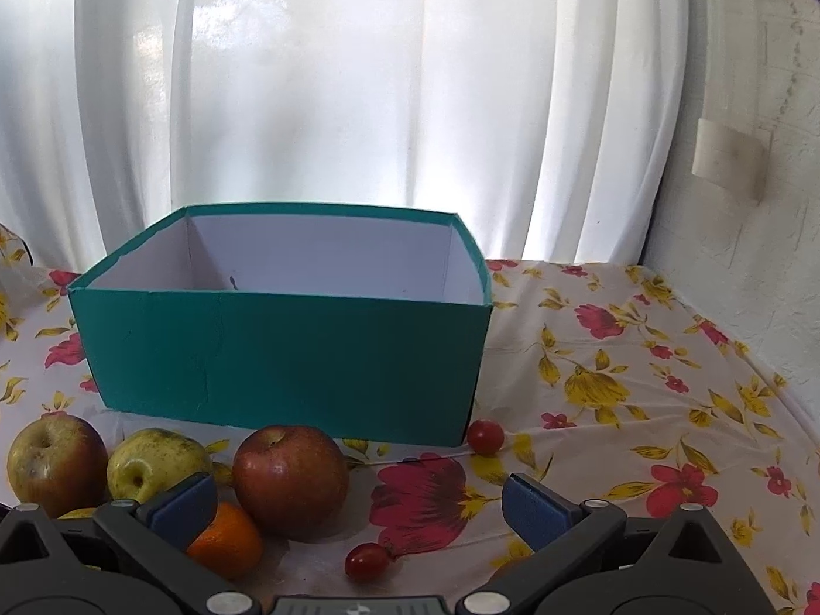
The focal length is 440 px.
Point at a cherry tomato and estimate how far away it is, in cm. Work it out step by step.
Location: (486, 436)
Edge pixels: (466, 437), (504, 437)
Span in pixels = 504 − 466 = 38 px
Physical span ≈ 2.6 cm
Depth = focal length × physical span ÷ span in pixels = 440 × 2.6 ÷ 38 = 30.1 cm
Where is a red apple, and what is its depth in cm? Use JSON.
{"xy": [288, 470], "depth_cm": 21.4}
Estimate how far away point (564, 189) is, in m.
0.523
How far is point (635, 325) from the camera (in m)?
0.457
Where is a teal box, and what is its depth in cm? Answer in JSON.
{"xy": [346, 320], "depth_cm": 24.3}
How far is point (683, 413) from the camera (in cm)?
32.4
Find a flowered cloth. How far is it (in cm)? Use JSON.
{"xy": [616, 394], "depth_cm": 34.8}
